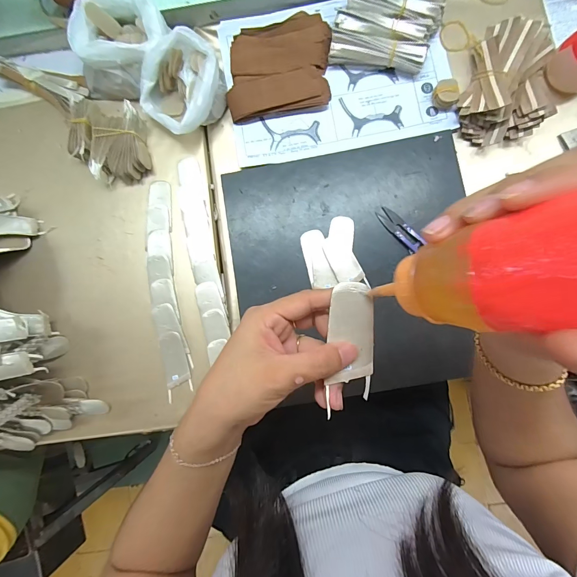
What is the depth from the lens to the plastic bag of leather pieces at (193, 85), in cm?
41.7
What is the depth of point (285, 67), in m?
0.418
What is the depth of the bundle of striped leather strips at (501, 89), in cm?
40.5
